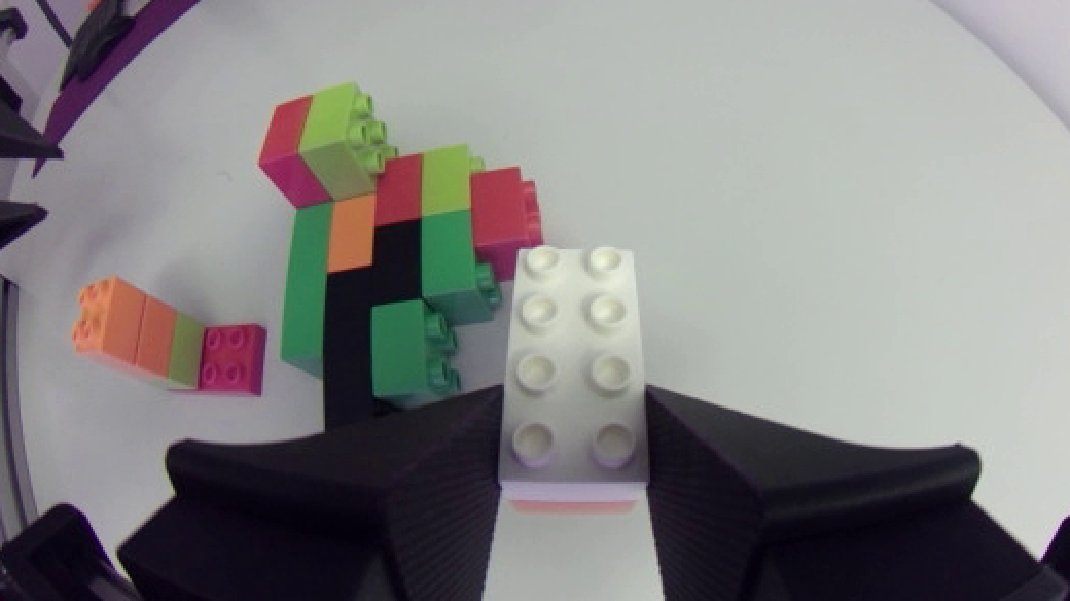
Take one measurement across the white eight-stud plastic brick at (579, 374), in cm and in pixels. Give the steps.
Real span ≈ 3.2 cm
Opposite edges: (505, 374), (643, 374)
Apparent span = 643 − 505 = 138 px
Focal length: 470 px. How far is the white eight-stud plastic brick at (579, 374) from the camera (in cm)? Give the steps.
Distance = focal length × real span / apparent span = 470 × 3.2 / 138 = 10.9 cm
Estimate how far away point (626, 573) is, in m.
0.139
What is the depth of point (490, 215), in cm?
16.2
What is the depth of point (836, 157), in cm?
21.0
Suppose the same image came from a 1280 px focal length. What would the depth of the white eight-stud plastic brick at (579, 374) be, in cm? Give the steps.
Distance = focal length × real span / apparent span = 1280 × 3.2 / 138 = 29.7 cm
